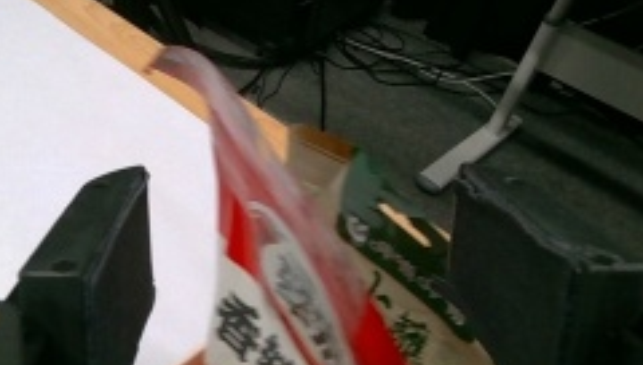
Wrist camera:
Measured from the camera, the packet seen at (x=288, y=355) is 0.2 metres away.
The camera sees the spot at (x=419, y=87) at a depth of 2.0 metres.
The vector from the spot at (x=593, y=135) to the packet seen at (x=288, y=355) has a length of 2.0 metres.
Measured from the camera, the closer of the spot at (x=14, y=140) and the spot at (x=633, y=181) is the spot at (x=14, y=140).
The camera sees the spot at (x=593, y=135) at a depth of 2.0 metres.
